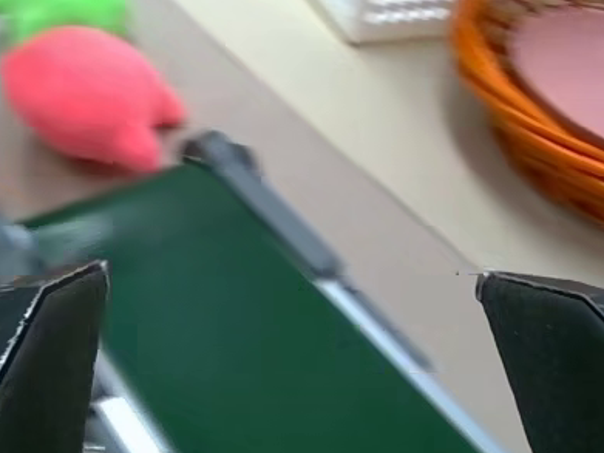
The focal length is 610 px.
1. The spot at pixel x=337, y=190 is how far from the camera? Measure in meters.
about 0.347 meters
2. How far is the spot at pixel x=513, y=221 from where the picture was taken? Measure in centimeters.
about 34.7 centimeters
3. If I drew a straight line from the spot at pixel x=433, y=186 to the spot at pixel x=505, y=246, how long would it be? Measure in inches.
about 2.2 inches
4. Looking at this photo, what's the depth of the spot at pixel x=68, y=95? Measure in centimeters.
about 30.2 centimeters
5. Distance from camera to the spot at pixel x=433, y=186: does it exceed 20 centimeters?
yep
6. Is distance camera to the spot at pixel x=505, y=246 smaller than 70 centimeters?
yep
